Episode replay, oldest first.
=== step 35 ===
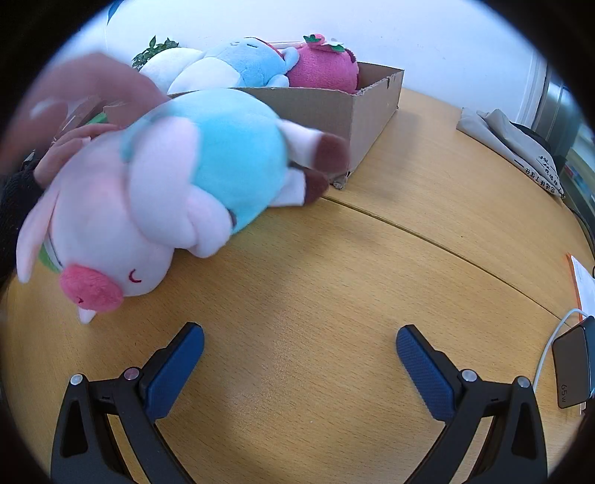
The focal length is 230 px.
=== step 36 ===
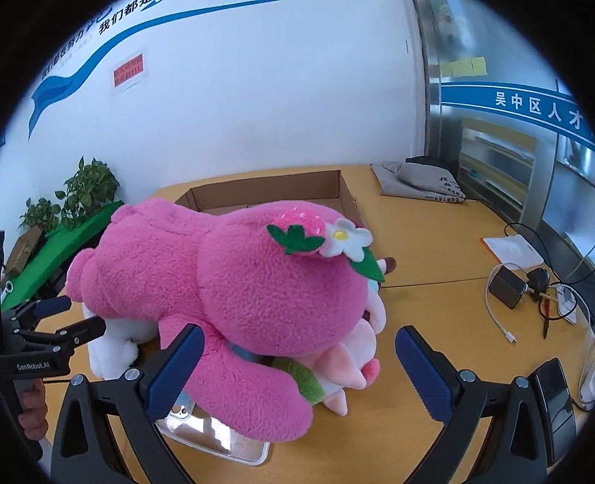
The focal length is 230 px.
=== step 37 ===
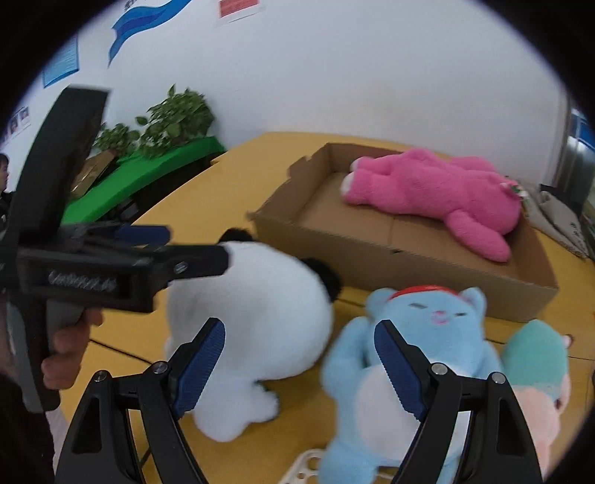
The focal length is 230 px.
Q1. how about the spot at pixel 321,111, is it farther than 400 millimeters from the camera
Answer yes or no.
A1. Yes

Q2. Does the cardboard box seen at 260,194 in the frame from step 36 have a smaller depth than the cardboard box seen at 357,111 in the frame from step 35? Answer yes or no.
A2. No

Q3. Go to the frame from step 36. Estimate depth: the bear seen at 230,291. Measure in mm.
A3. Roughly 136 millimeters

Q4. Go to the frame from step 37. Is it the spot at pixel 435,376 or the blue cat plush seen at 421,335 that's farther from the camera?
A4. The blue cat plush seen at 421,335

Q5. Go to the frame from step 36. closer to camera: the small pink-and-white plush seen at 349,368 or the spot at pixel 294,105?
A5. The small pink-and-white plush seen at 349,368

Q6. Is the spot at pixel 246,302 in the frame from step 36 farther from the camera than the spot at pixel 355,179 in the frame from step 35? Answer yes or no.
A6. No

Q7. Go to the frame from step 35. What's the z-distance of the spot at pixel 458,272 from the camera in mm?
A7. Roughly 133 millimeters

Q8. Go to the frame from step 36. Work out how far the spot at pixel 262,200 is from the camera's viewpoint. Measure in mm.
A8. Roughly 633 millimeters

